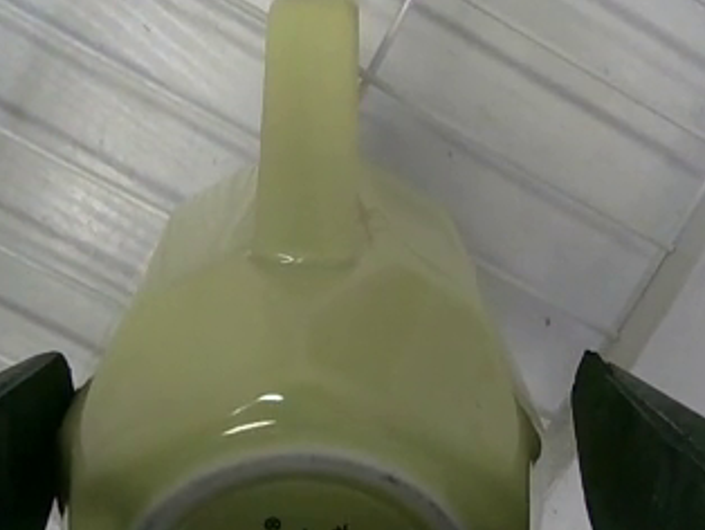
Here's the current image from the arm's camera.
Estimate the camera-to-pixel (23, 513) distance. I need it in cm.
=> Pixel (23, 513) lies at roughly 12.9 centimeters from the camera.
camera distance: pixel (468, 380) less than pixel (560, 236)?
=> yes
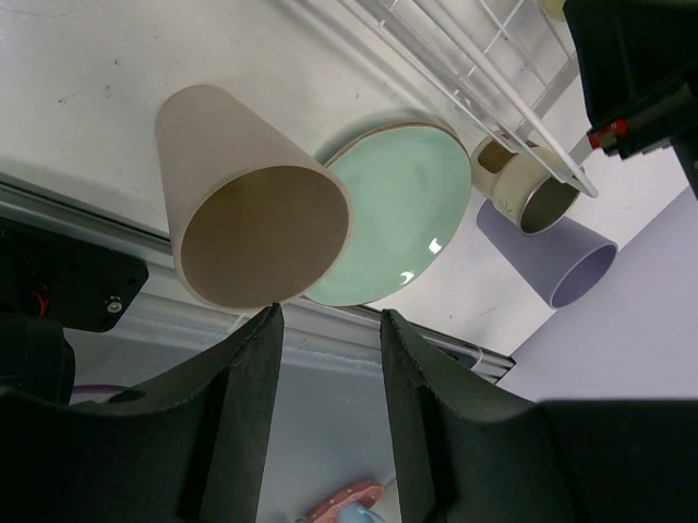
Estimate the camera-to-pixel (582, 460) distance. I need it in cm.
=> Pixel (582, 460) lies at roughly 3.0 centimeters from the camera.
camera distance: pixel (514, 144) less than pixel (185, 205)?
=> no
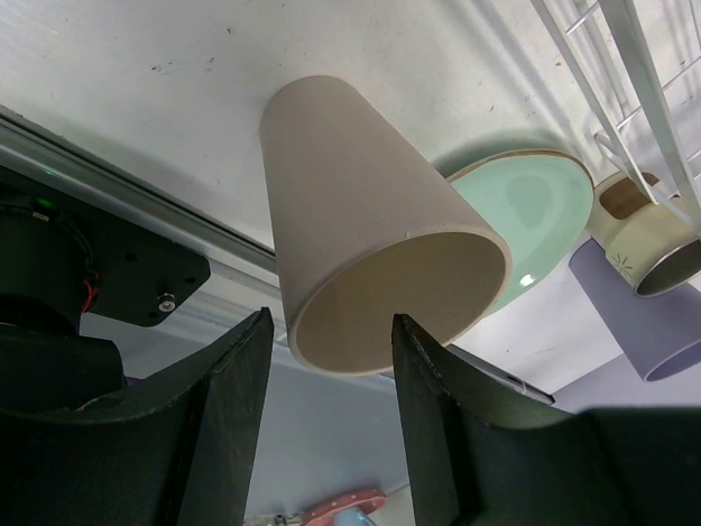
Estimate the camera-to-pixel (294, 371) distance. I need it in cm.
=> Pixel (294, 371) lies at roughly 43.1 centimeters from the camera.
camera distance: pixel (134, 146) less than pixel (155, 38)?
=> no
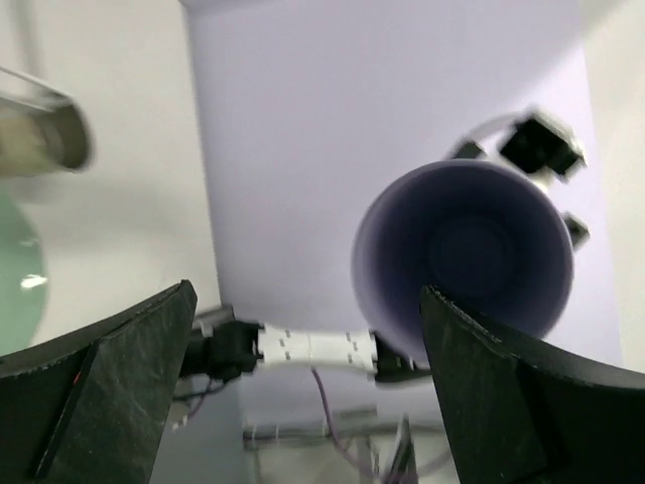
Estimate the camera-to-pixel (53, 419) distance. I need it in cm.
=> Pixel (53, 419) lies at roughly 7.2 centimeters from the camera.
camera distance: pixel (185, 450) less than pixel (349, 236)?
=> yes
